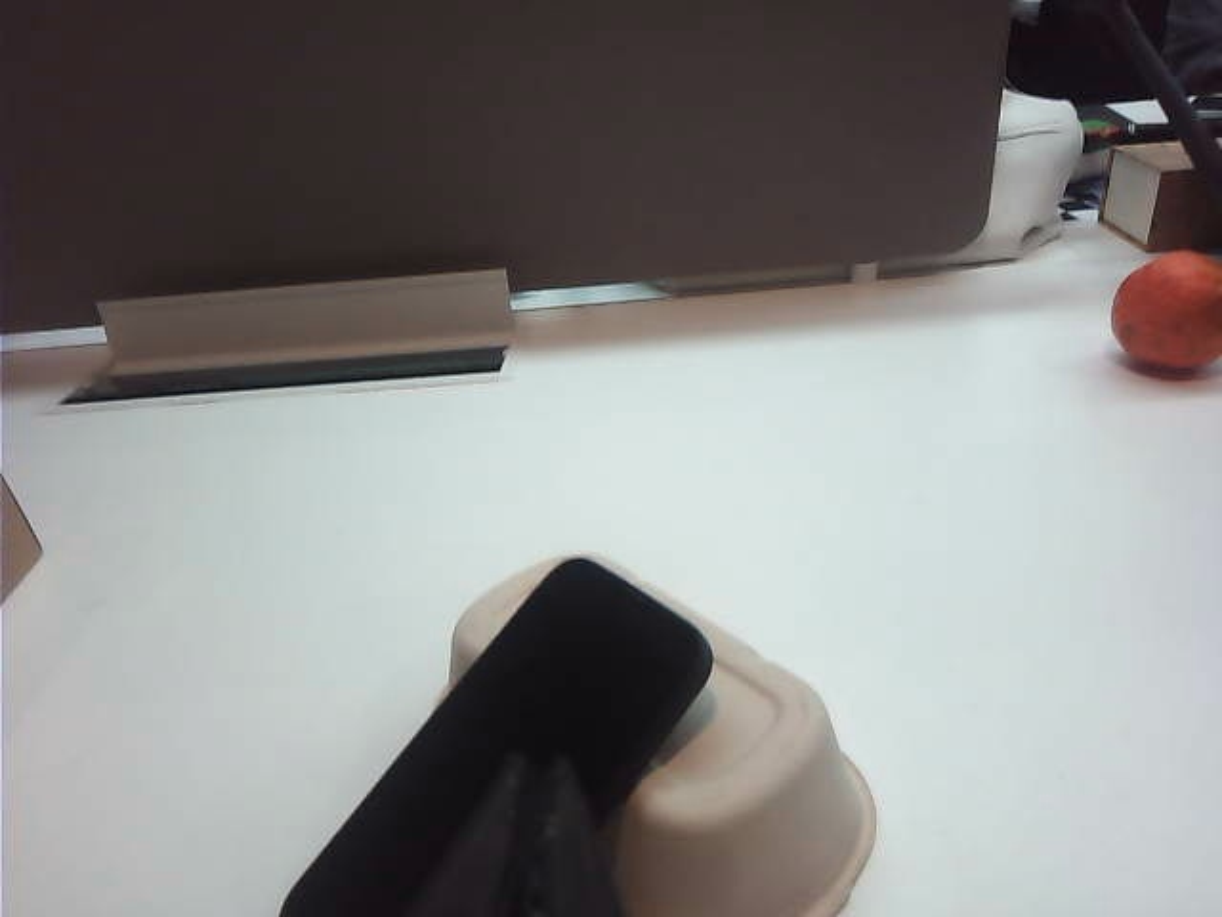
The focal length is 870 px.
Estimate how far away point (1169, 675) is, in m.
0.366
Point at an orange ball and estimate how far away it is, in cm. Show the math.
Pixel: (1169, 312)
Edge pixels: (1166, 255), (1166, 367)
Apparent span = 367 - 255 = 112 px
Actual span ≈ 7.5 cm
Depth = focal length * actual span / apparent span = 870 * 7.5 / 112 = 58.3 cm
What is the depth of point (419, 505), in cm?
53.6
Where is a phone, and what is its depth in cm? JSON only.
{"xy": [556, 717], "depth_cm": 29.2}
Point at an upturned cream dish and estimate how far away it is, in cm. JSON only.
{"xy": [755, 767], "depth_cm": 27.9}
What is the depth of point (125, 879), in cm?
32.2
